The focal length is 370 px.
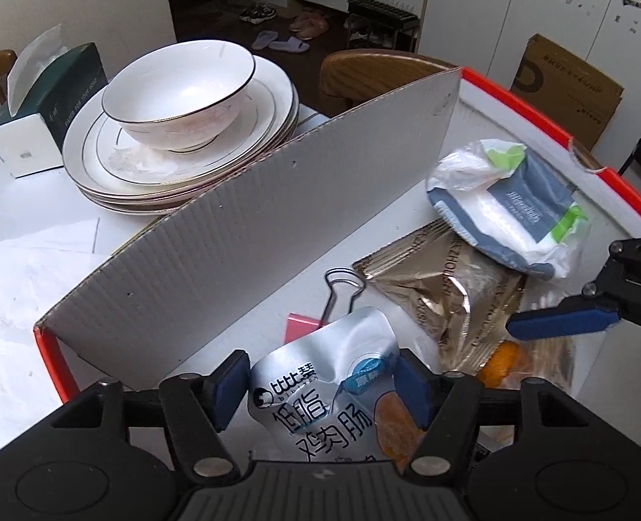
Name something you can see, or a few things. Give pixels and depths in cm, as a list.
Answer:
- dark green tissue box (54,107): 26.7 cm
- flattened cardboard box (568,87): 112.2 cm
- white bowl (178,92): 25.9 cm

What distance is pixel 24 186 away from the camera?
29.3 cm

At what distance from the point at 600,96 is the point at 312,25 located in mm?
1672

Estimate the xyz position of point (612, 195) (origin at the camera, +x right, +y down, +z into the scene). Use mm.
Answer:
(176, -41, 171)

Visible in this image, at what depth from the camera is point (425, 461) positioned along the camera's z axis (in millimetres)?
59

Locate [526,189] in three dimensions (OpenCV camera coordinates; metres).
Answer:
(0.129, -0.045, 0.204)

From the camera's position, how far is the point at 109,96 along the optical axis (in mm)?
220

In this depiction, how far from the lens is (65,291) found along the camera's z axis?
23.1 cm

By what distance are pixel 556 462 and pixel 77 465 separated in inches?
3.47

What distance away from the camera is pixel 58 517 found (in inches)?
1.41

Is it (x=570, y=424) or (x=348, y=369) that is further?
(x=348, y=369)

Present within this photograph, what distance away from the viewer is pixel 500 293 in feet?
0.652

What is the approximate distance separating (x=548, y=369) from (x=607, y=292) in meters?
0.065

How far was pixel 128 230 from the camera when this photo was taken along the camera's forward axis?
265 mm

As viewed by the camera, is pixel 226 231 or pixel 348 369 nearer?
pixel 348 369

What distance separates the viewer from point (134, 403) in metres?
0.088

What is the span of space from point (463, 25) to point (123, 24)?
1.442 m

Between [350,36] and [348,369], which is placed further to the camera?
[350,36]
